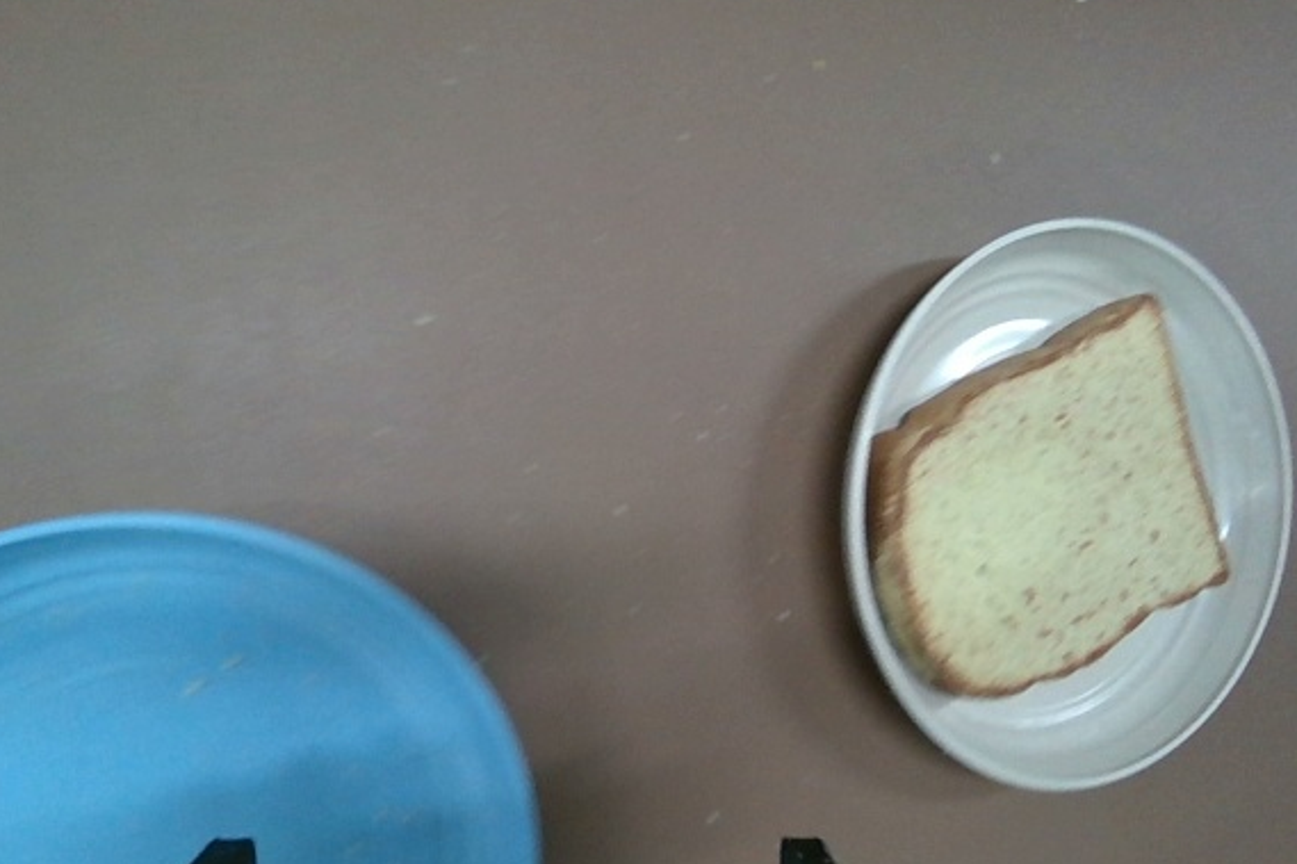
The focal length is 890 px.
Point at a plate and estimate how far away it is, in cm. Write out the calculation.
Location: (1088, 728)
Edge pixels: (1067, 219), (1067, 787)
Size in the image = 787 - 219 = 568 px
True size: about 19.8 cm
Distance from the camera = focal length * true size / size in the image = 890 * 19.8 / 568 = 31.0 cm
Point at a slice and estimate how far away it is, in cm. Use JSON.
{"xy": [1038, 495], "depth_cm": 31.1}
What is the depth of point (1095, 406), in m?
0.315
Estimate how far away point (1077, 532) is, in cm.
31.7
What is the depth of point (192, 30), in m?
0.230
